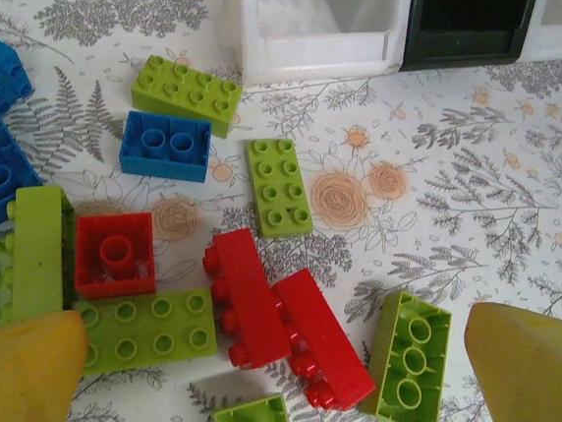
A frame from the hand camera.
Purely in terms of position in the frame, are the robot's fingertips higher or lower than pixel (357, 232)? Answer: The robot's fingertips are lower in the frame.
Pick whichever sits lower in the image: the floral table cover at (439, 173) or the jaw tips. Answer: In the image, the jaw tips appear lower than the floral table cover at (439, 173).
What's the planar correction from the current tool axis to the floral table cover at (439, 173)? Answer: Move the gripper 124 mm right and 42 mm down.
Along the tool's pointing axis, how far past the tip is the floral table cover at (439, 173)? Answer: Around 188 mm forward.
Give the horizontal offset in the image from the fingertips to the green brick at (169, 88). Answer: That's 63 mm left.
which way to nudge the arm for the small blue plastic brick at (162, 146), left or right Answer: Left, no doubt.
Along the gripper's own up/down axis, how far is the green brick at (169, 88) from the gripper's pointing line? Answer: Move 23 mm up.
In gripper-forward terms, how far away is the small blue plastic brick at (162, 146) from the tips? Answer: Roughly 135 mm.
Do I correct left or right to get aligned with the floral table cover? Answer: Confirmed: right.
